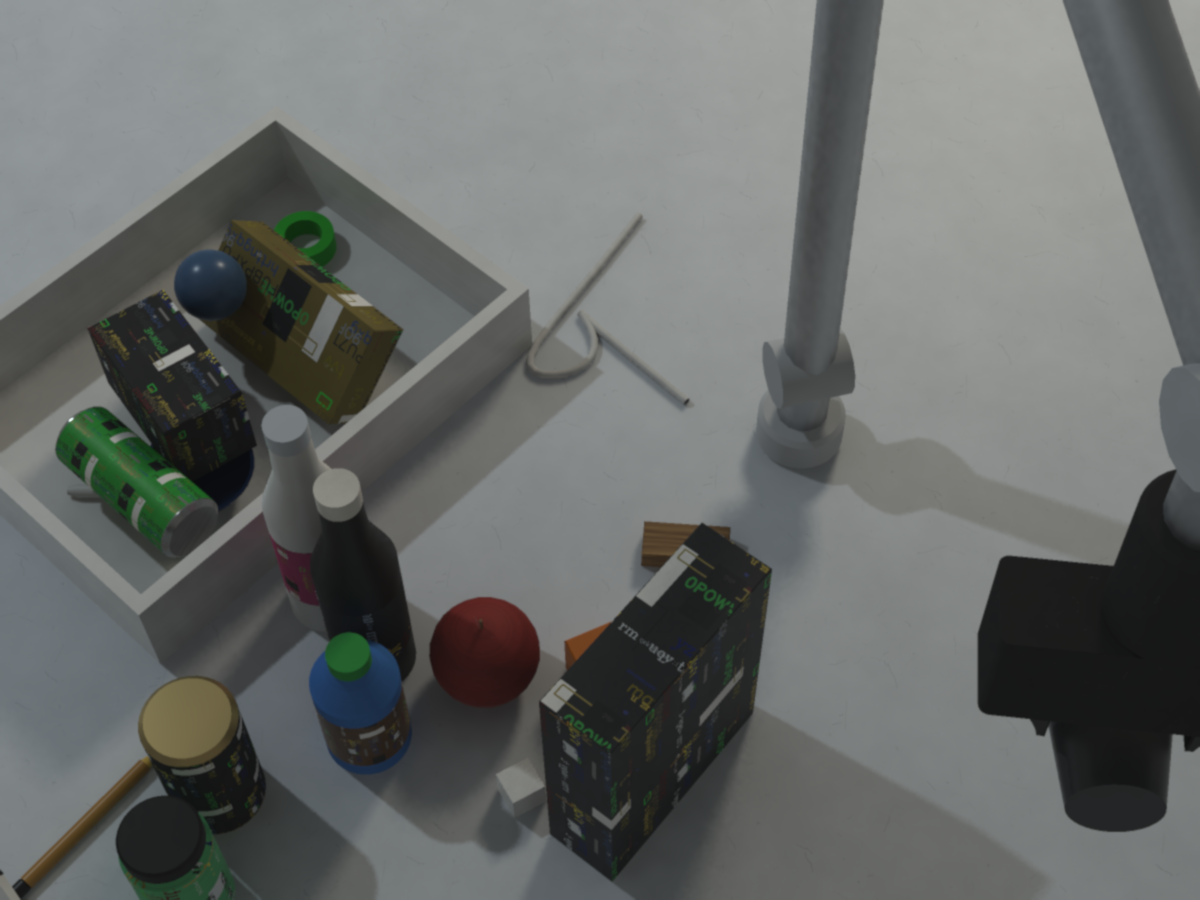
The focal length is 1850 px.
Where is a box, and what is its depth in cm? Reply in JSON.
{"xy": [173, 386], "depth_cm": 139.5}
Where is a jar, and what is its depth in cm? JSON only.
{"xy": [172, 853], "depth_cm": 117.4}
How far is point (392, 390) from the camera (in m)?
1.42
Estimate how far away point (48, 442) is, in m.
1.49
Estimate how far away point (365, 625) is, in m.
1.28
